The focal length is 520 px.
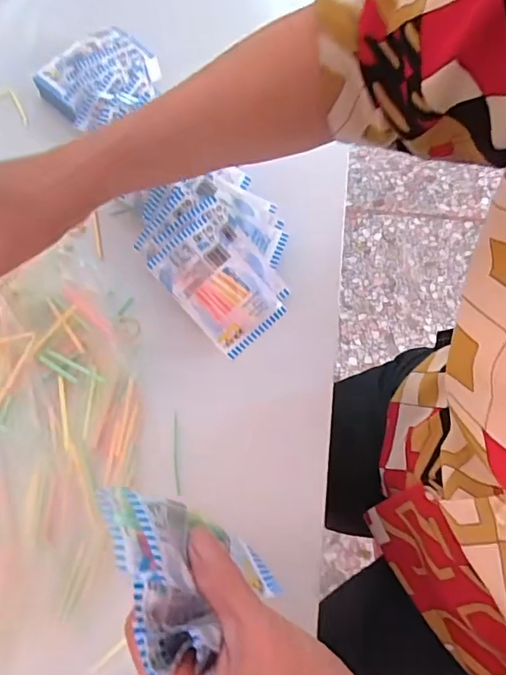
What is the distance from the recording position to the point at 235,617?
235 millimetres

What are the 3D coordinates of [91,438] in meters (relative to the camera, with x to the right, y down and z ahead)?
(-0.120, 0.076, 0.396)

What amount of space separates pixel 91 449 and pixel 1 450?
0.222 feet

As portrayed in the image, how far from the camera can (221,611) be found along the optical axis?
0.236m

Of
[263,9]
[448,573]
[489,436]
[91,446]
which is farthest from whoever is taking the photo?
[263,9]

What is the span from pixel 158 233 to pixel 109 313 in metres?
0.077

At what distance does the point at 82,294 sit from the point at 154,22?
0.489m

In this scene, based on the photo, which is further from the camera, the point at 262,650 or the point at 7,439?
the point at 7,439

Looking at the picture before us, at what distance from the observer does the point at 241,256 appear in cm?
45.0

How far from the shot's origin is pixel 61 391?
16.49 inches

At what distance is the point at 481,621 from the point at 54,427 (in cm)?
33.9

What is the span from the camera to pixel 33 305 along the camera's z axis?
0.451 meters

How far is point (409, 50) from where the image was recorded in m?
0.290

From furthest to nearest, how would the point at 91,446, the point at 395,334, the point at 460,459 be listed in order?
the point at 395,334, the point at 91,446, the point at 460,459

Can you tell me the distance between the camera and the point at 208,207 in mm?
453

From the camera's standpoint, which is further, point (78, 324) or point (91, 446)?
point (78, 324)

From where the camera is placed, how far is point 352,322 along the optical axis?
1223 millimetres

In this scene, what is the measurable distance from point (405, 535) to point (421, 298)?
0.913 m

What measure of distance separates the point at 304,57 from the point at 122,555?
11.63 inches

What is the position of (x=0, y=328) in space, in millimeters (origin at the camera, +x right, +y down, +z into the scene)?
(-204, -6, 444)

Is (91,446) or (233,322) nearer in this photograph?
(91,446)

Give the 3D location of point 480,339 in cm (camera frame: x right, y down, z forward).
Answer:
(11.5, 0.1, 25.8)

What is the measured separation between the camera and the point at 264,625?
0.778 ft
